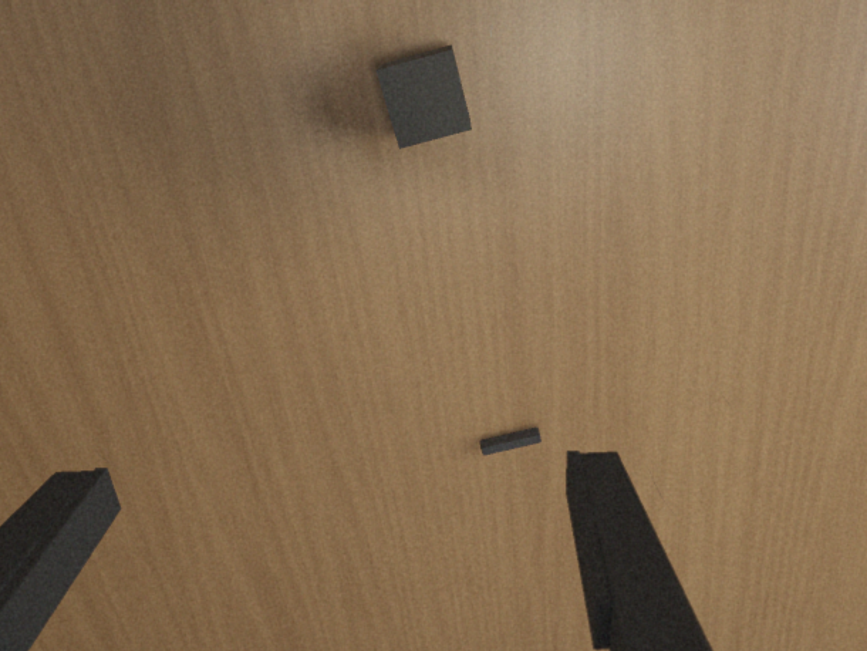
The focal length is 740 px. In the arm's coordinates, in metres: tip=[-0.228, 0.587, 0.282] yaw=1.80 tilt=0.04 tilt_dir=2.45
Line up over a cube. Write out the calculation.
Cube: pixel (424, 97)
Going straight down, the gripper lands at: (410, 168)
Gap right in the image: about 0.008 m
Gap up in the image: about 0.032 m
Image right, in the arm's axes = (cos(yaw), sin(yaw)) = (cos(1.80), sin(1.80)) = (-0.227, 0.974)
Image up, in the arm's axes = (-sin(yaw), cos(yaw)) = (-0.974, -0.227)
Move = gap right * image right + gap up * image up = 0.008 * (-0.227, 0.974) + 0.032 * (-0.974, -0.227) = (-0.033, 0.001) m
New position = tip + move = (-0.228, 0.587) + (-0.033, 0.001) = (-0.261, 0.588) m
Length of the move = sqrt((-0.033)^2 + 0.001^2) = 0.033 m
Lined up already (within 0.02 m)? 0.033 >= 0.02, so no
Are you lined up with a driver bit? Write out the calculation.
Driver bit: pixel (510, 441)
Going straight down, the gripper lands at: (410, 168)
Gap right in the image: about 0.040 m
Gap up in the image: about -0.134 m
Image right, in the arm's axes = (cos(yaw), sin(yaw)) = (cos(1.80), sin(1.80)) = (-0.227, 0.974)
Image up, in the arm's axes = (-sin(yaw), cos(yaw)) = (-0.974, -0.227)
Move = gap right * image right + gap up * image up = 0.040 * (-0.227, 0.974) + (-0.134) * (-0.974, -0.227) = (0.121, 0.069) m
New position = tip + move = (-0.228, 0.587) + (0.121, 0.069) = (-0.107, 0.656) m
Length of the move = sqrt(0.121^2 + 0.069^2) = 0.139 m
Lined up (within 0.02 m)? 0.139 >= 0.02, so no
